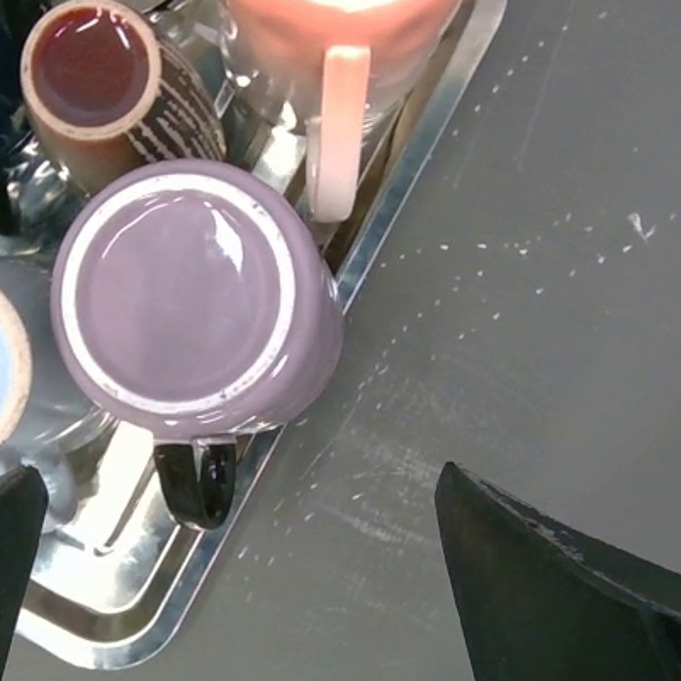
Which is narrower in reality: the handle located at column 333, row 135 or the purple mug located at column 197, row 316?
handle
In comparison with the purple mug located at column 197, row 316, is the pink mug located at column 345, row 45 positioned left or right in the photo?
right
Consider the purple mug located at column 197, row 316. Is the handle located at column 333, row 135 to its right or its left in the image?
right
Which way, up or down in the image, would the purple mug located at column 197, row 316 have to slide to end up at the handle located at column 333, row 135?
up
